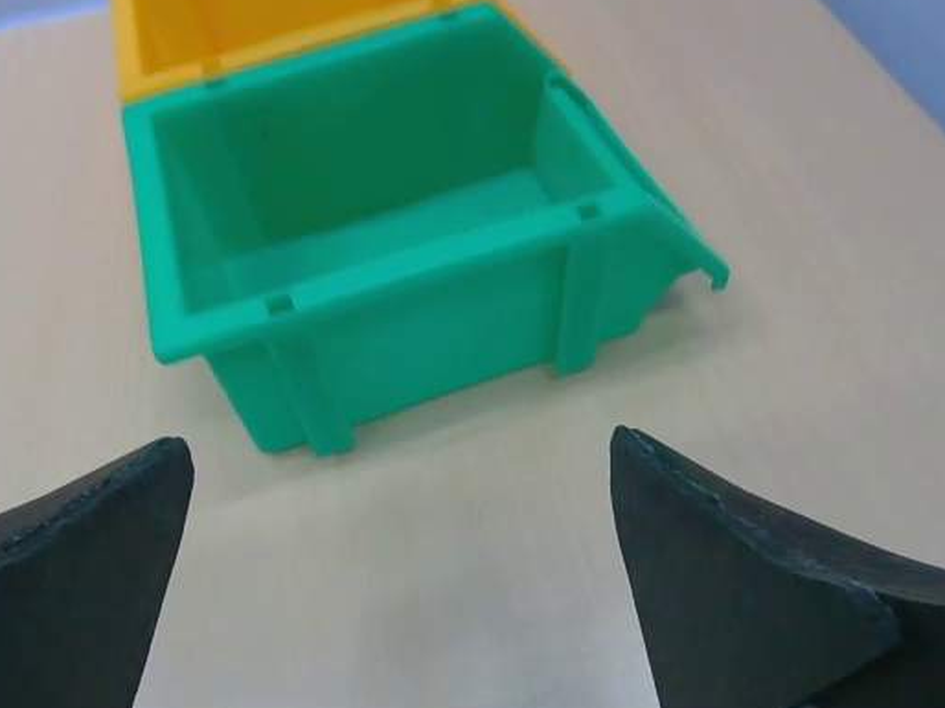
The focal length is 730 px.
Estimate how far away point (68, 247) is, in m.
0.33
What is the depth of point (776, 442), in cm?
24.1
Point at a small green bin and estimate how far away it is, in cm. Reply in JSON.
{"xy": [392, 219], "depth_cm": 31.6}
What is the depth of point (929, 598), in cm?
6.4
